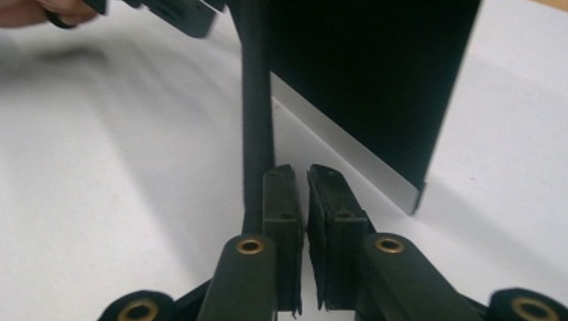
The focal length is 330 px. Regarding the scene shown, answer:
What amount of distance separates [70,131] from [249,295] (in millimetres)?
219

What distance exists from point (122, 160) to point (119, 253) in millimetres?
65

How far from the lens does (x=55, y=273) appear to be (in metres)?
0.153

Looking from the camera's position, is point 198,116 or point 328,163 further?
point 198,116

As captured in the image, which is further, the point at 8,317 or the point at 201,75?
the point at 201,75

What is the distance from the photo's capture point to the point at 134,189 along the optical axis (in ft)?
0.611

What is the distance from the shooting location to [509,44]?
28.8cm

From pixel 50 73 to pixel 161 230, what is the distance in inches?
7.50

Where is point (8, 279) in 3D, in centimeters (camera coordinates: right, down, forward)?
(-13.2, 5.6, 15.0)

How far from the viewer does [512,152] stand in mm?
205

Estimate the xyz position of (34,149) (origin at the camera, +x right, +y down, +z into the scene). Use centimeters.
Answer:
(-16.2, -0.7, 20.7)

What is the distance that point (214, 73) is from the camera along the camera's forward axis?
0.862ft

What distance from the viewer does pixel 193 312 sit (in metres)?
0.060

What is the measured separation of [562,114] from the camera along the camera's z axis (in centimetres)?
22.8

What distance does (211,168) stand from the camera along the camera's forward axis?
0.648 ft

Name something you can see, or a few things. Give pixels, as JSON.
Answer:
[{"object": "leg", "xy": [255, 84]}]

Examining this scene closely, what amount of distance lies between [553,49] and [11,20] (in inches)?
16.66
